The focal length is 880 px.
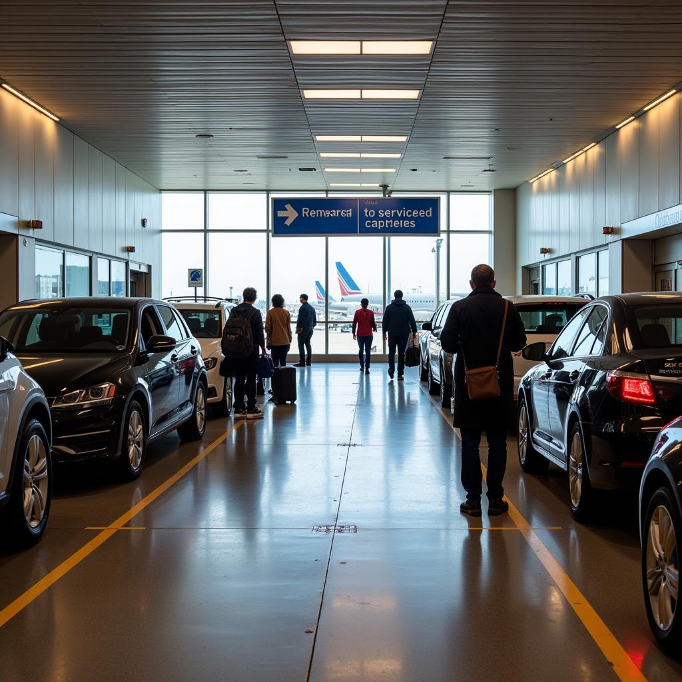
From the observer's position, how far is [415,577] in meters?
4.94

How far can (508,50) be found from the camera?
1189 cm

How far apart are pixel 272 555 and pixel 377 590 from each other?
954mm

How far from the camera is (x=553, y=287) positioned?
22.7 metres

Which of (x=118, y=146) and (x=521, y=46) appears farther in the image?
(x=118, y=146)

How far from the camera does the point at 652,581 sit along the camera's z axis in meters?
3.93

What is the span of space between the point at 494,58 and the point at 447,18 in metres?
1.94

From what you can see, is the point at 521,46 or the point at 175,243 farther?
the point at 175,243

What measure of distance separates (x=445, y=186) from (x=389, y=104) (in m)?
11.4

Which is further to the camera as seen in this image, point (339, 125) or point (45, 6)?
point (339, 125)

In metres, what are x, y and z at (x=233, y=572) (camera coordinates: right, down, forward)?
(-0.62, 1.33, 5.03)

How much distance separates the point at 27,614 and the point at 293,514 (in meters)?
2.54

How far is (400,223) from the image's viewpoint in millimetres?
21375

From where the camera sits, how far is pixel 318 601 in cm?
451

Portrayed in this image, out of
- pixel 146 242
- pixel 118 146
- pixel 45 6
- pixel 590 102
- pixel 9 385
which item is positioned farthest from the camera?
pixel 146 242

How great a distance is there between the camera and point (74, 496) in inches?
284

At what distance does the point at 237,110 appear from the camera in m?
15.7

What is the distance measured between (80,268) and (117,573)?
588 inches

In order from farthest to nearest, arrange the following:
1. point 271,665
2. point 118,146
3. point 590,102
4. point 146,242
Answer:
point 146,242, point 118,146, point 590,102, point 271,665

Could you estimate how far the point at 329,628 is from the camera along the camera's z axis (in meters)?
4.09

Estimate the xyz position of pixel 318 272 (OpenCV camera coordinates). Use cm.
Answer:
(-72, -216, 2750)

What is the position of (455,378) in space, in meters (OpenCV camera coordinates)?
(0.87, 0.28, 6.62)

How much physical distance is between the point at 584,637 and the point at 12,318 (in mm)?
6465
